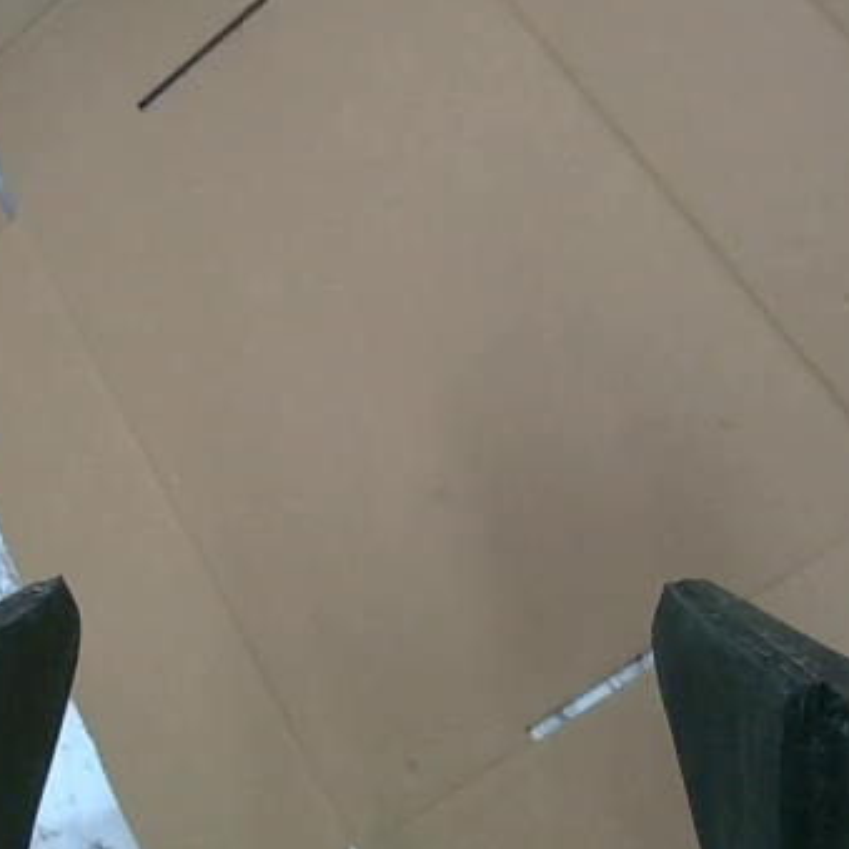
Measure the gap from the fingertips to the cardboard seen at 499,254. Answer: roughly 8 inches
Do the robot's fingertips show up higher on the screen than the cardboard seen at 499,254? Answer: no
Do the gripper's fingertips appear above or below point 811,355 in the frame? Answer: below
